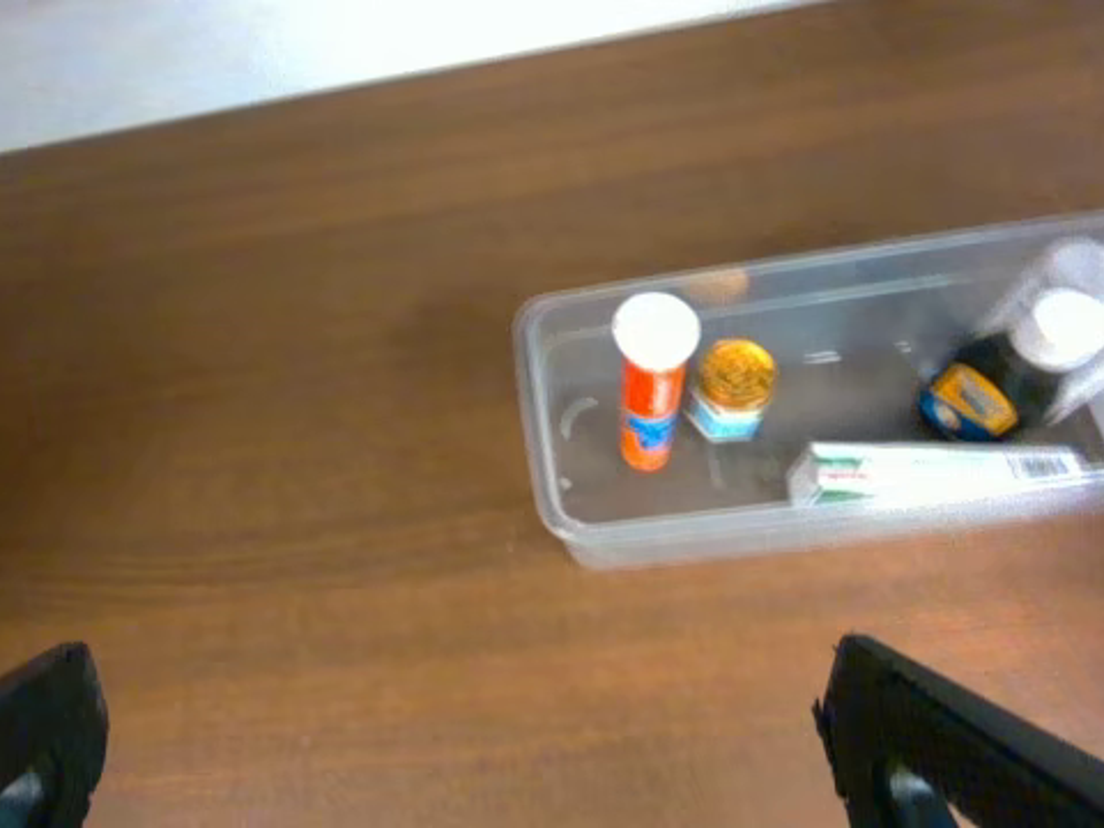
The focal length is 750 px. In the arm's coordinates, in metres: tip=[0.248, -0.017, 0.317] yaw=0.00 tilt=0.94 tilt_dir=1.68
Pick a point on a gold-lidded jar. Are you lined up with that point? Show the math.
Gold-lidded jar: pixel (732, 382)
Going straight down, the gripper lands at: (559, 771)
Error right in the picture ≈ 0.104 m
Error up in the picture ≈ 0.189 m
Picture right, in the arm's axes = (cos(yaw), sin(yaw)) = (cos(0.00), sin(0.00)) = (1.000, 0.000)
Picture up, in the arm's axes = (-sin(yaw), cos(yaw)) = (0.000, 1.000)
Move = error right × picture right + error up × picture up = 0.104 × (1.000, 0.000) + 0.189 × (0.000, 1.000) = (0.104, 0.189) m
Target = tip + move = (0.248, -0.017) + (0.104, 0.189) = (0.352, 0.172) m
Distance to move = √(0.104² + 0.189²) = 0.216 m
Lined up (within 0.02 m)? 0.216 ≥ 0.02, so no
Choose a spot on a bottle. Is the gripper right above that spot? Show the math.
Bottle: pixel (987, 399)
Going straight down, the gripper lands at: (559, 771)
Error right in the picture ≈ 0.225 m
Error up in the picture ≈ 0.167 m
Picture right, in the arm's axes = (cos(yaw), sin(yaw)) = (cos(0.00), sin(0.00)) = (1.000, 0.000)
Picture up, in the arm's axes = (-sin(yaw), cos(yaw)) = (0.000, 1.000)
Move = error right × picture right + error up × picture up = 0.225 × (1.000, 0.000) + 0.167 × (0.000, 1.000) = (0.225, 0.167) m
Target = tip + move = (0.248, -0.017) + (0.225, 0.167) = (0.473, 0.150) m
Distance to move = √(0.225² + 0.167²) = 0.280 m
Lined up (within 0.02 m)? 0.280 ≥ 0.02, so no
